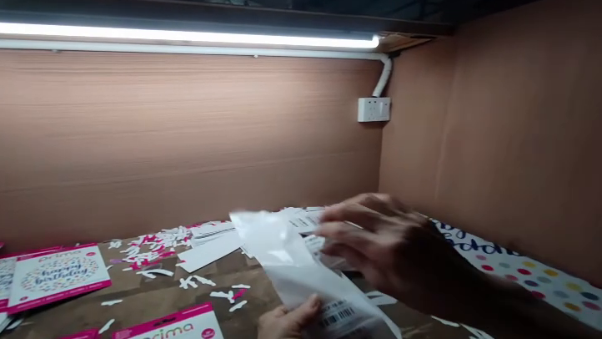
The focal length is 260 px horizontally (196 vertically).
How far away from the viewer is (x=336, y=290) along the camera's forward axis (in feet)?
1.025

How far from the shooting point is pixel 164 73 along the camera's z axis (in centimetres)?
52.2

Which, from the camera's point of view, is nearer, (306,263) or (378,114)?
(306,263)

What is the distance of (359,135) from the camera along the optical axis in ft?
2.736

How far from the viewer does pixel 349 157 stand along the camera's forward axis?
861 millimetres

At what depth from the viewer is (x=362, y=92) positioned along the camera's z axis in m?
0.761

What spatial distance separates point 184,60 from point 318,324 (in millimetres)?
637

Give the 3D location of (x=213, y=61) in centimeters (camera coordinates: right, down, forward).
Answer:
(-19.9, -32.8, 55.2)

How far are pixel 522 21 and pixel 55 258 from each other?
1.069 m

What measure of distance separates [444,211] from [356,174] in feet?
0.896

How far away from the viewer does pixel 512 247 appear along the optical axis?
609 mm

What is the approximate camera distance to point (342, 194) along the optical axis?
0.918 metres

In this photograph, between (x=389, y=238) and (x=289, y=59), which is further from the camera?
(x=289, y=59)

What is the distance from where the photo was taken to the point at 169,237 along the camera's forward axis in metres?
0.626

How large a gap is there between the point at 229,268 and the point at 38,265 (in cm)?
37.9

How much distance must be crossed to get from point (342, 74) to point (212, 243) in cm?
66.2

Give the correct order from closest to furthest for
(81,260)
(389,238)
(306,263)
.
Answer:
(389,238) → (306,263) → (81,260)

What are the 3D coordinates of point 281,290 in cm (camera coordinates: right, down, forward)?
(-2.3, 17.6, 30.6)

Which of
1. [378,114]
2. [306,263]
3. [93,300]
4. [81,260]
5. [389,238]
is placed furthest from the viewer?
[378,114]

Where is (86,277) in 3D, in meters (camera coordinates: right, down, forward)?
(-0.402, 0.268, 0.461)

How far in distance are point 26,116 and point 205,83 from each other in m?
0.379

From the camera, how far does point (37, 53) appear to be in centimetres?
40.0
